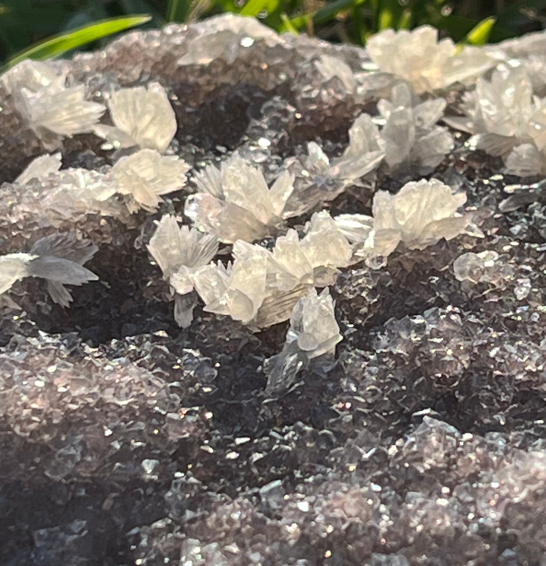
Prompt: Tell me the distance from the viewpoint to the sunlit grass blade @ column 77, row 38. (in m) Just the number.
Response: 0.305

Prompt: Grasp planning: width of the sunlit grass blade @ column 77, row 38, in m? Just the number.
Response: 0.004

